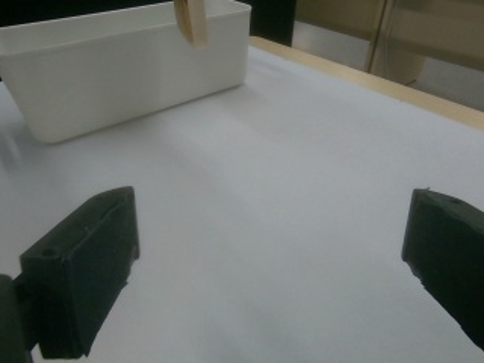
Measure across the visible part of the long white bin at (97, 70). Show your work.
Actual span ≈ 25.8 cm
Edges: (8, 87), (246, 51)
Span in pixels = √((246 − 8)² + (87 − 51)²) = 241 px
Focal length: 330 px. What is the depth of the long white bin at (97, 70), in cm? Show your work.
Distance from the camera = focal length × actual span ÷ span in pixels = 330 × 25.8 ÷ 241 = 35.3 cm
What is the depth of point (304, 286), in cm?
21.0
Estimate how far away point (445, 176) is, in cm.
29.2
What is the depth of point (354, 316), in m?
0.19
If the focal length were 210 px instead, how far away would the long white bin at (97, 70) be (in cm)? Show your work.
Distance from the camera = focal length × actual span ÷ span in pixels = 210 × 25.8 ÷ 241 = 22.5 cm
